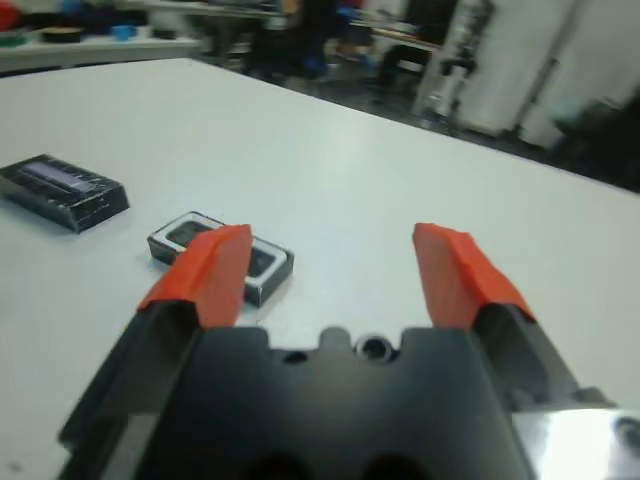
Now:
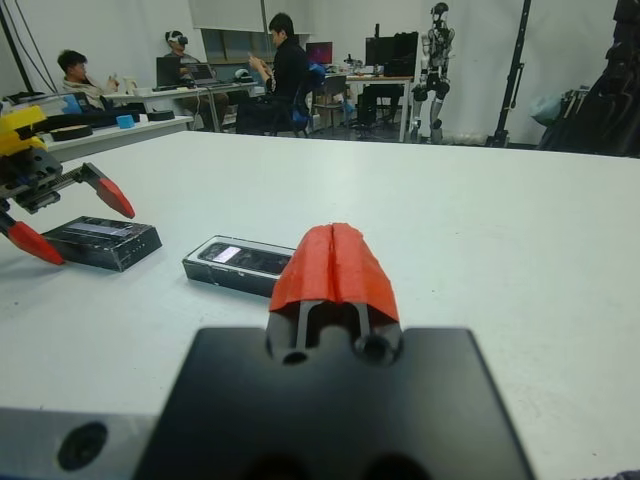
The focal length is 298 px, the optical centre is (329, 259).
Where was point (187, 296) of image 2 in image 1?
[147, 278]
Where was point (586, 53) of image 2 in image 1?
[621, 65]
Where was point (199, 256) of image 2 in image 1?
[168, 235]
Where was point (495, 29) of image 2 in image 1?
[539, 15]
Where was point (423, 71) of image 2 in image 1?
[454, 43]
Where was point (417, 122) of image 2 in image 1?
[436, 97]
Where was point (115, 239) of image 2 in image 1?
[75, 194]
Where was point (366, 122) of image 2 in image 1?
[384, 84]
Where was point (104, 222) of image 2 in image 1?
[67, 167]
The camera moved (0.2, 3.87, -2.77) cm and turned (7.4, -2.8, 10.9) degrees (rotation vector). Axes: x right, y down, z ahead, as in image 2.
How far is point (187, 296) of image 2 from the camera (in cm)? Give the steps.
Match in image 1: (147, 278)
Lens distortion: small
With the camera's turn undone = (147, 278) rotated by (-7.4, 2.8, -10.9) degrees = (173, 349)
Parallax in y = 349 - 296 = 53 px
Pixels from centre = 349 - 259 = 90 px
Depth = (focal length * move down - pixels from centre * move ahead) / parallax = (298 * 3.87 - 90 * (-2.77)) / 53 = (1153.26 - (-249.3)) / 53 = 1402.56 / 53 = 26.5 cm
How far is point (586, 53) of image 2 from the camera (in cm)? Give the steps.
Match in image 1: (621, 65)
Lens distortion: too large to triangulate
Depth ≈ 226.4 cm
